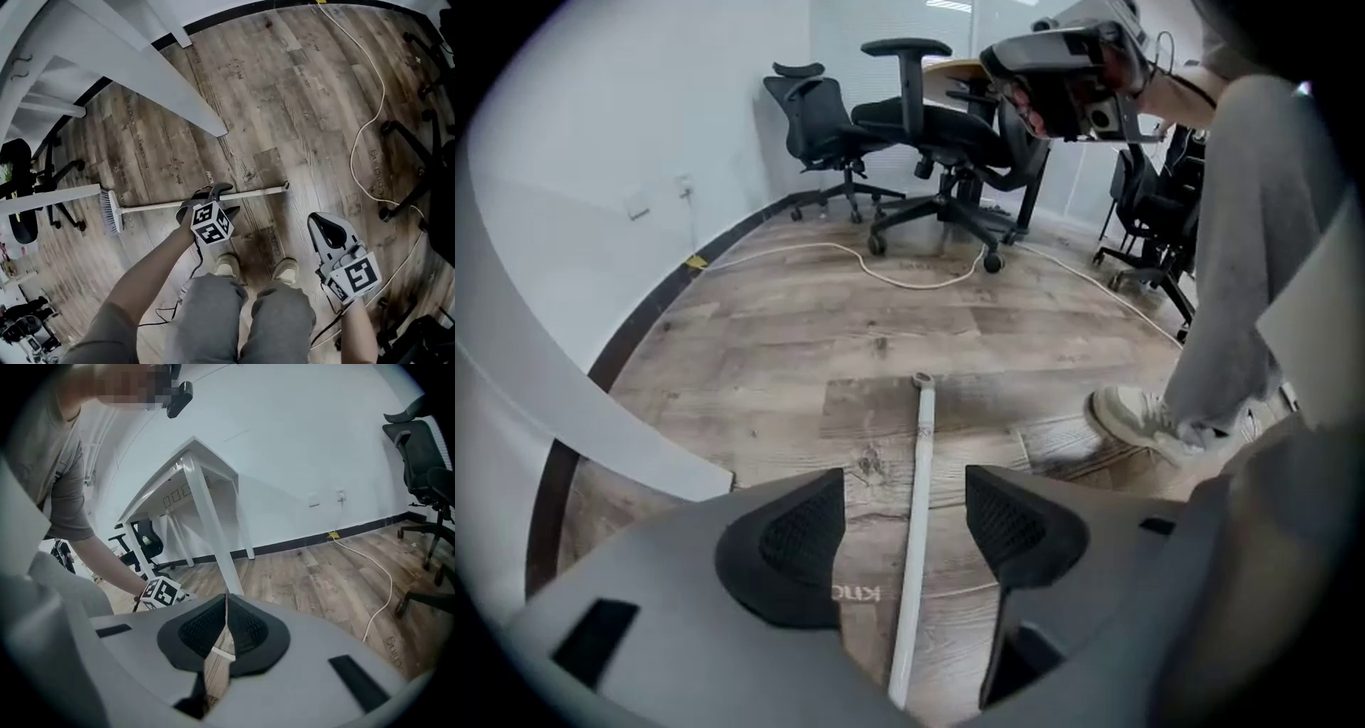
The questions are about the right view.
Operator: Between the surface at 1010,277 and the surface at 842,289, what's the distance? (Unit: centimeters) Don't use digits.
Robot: fifty centimetres
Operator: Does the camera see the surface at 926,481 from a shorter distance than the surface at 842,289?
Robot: yes
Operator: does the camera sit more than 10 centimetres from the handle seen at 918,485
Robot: yes
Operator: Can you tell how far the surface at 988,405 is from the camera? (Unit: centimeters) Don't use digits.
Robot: thirty-one centimetres
